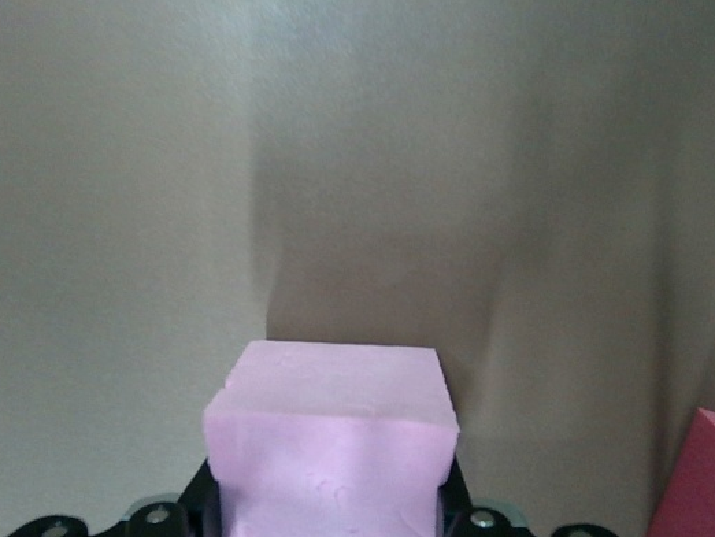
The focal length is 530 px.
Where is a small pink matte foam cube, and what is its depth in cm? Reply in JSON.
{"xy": [330, 437], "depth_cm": 12.6}
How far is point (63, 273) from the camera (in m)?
0.192
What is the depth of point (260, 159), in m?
0.181
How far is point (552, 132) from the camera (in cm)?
17.5
